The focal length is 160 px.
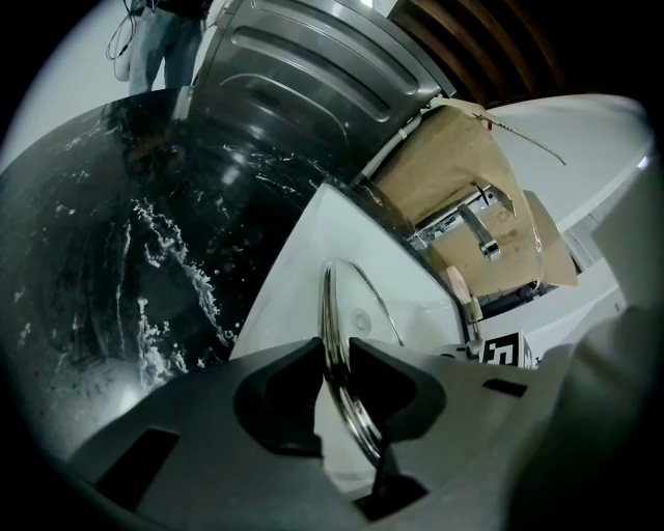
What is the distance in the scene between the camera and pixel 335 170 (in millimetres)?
204

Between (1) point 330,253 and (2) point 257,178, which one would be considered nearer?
(2) point 257,178

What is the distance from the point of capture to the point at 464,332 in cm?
29.4

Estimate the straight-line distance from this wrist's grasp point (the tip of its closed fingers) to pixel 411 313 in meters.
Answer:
0.331

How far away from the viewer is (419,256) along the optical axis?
0.267m

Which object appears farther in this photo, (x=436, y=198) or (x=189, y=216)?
(x=436, y=198)

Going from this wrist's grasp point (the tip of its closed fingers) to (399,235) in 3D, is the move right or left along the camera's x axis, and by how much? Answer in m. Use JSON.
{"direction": "right", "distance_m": 0.102}

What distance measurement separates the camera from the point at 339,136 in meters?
0.328

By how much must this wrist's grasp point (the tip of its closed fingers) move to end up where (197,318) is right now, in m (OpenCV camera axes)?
(-0.061, -0.032, -0.061)

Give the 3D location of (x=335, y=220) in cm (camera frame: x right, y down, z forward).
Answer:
(0.5, -7.0, 24.4)

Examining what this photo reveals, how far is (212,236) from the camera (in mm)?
67

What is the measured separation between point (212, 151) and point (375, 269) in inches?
11.65

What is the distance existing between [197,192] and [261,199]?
41 mm

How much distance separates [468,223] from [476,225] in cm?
3.6

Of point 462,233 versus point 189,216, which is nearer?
point 189,216

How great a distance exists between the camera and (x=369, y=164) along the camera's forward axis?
387 mm

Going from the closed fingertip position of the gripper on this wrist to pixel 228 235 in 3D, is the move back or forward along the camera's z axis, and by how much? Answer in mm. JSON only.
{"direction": "back", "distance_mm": 37}

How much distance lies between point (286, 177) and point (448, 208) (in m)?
0.286

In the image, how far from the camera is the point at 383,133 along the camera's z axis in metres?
0.314

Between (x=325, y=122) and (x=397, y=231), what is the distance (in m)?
0.318

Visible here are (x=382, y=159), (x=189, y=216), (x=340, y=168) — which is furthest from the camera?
(x=382, y=159)

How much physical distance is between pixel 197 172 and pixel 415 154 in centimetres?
40.8

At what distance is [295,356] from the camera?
7.3 centimetres

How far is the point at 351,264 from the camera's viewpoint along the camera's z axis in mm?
301

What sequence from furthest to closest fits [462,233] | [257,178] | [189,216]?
1. [462,233]
2. [257,178]
3. [189,216]

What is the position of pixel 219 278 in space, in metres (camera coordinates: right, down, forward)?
(-0.051, 0.007, 0.062)

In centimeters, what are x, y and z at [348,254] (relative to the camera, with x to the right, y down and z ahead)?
(2.9, -1.7, 28.6)
